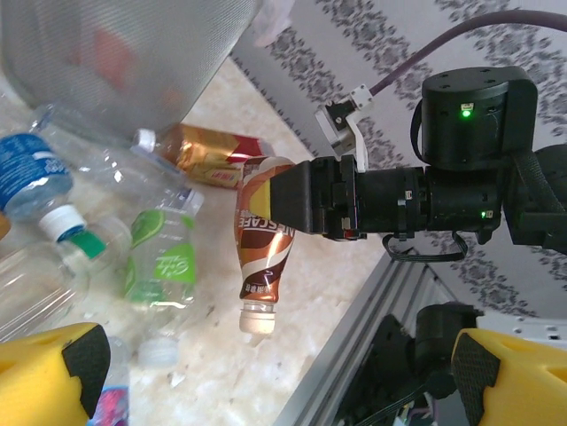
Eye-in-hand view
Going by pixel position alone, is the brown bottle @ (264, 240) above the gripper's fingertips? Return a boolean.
true

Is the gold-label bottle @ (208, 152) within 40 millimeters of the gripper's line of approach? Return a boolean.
false

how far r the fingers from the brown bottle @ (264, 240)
approx. 218 millimeters

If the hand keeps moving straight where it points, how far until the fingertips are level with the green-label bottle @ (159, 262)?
approx. 189 millimeters

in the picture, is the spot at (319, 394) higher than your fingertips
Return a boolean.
false

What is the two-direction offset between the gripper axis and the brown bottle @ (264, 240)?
14 millimeters left, 84 millimeters down

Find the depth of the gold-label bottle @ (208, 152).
approx. 419 millimeters

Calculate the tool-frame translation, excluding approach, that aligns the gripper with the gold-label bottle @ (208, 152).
86 millimeters left, 43 millimeters down

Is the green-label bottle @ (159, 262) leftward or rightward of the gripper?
left

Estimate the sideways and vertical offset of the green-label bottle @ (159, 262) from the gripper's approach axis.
106 millimeters left, 100 millimeters down

